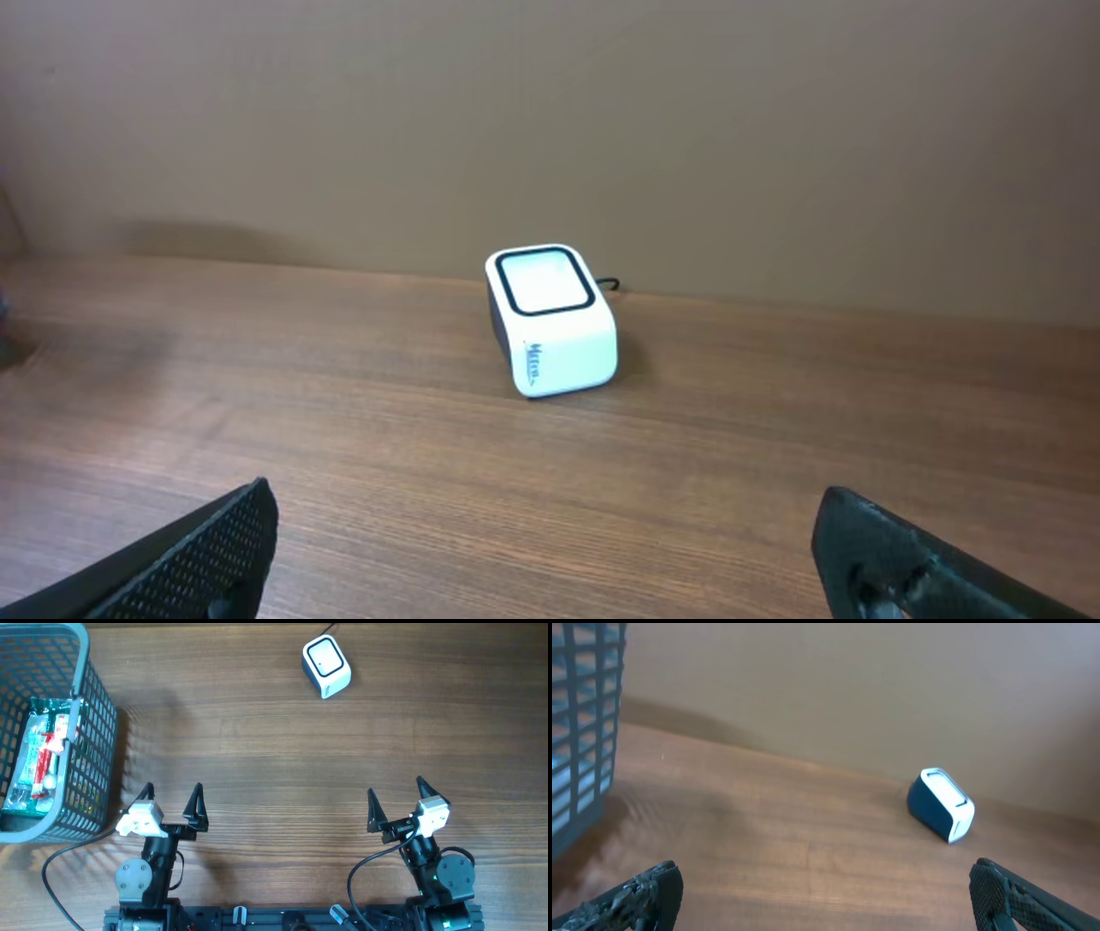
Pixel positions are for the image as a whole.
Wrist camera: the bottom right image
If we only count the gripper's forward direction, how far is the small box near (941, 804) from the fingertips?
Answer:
349 mm from the fingertips.
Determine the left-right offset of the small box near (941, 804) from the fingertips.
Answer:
Approximately 205 mm right.
